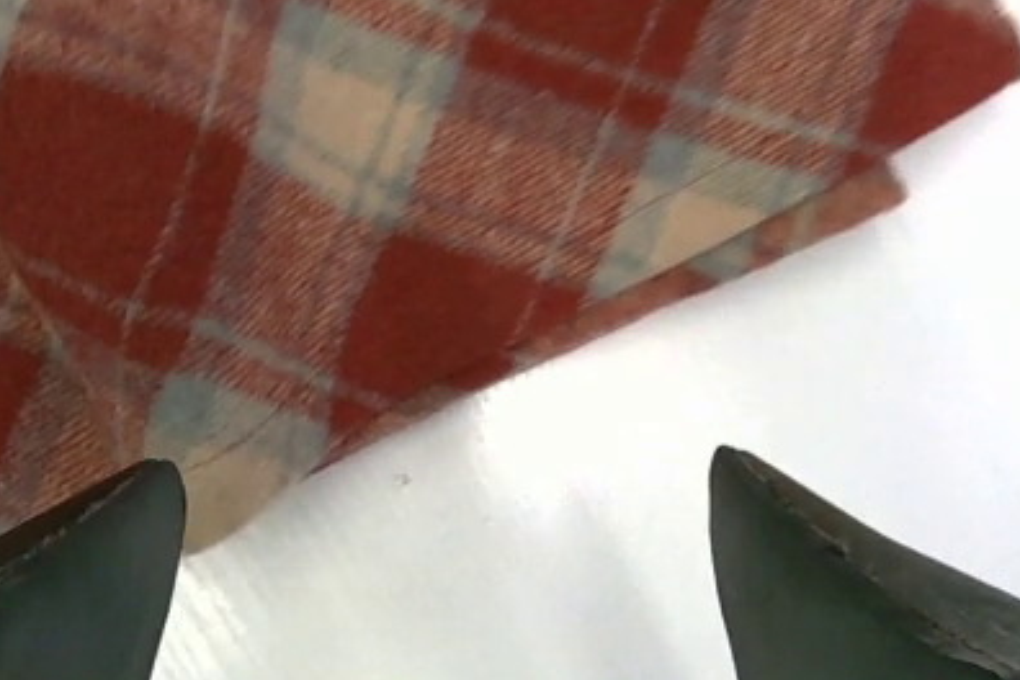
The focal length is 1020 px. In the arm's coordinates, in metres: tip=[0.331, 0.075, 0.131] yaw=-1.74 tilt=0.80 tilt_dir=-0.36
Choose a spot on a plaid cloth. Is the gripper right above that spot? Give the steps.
Plaid cloth: at (202, 94)
Spot straight below the gripper: (383, 387)
Offset right in the picture ≈ -0.039 m
Offset up in the picture ≈ 0.067 m
Picture right, in the arm's axes = (cos(yaw), sin(yaw)) = (cos(-1.74), sin(-1.74)) = (-0.168, -0.986)
Picture up, in the arm's axes = (-sin(yaw), cos(yaw)) = (0.986, -0.168)
Move = offset right × picture right + offset up × picture up = -0.039 × (-0.168, -0.986) + 0.067 × (0.986, -0.168) = (0.073, 0.027) m
Goal = tip + move = (0.331, 0.075) + (0.073, 0.027) = (0.404, 0.102) m
Distance to move = √(0.073² + 0.027²) = 0.078 m
Lined up (within 0.02 m)? 0.078 ≥ 0.02, so no
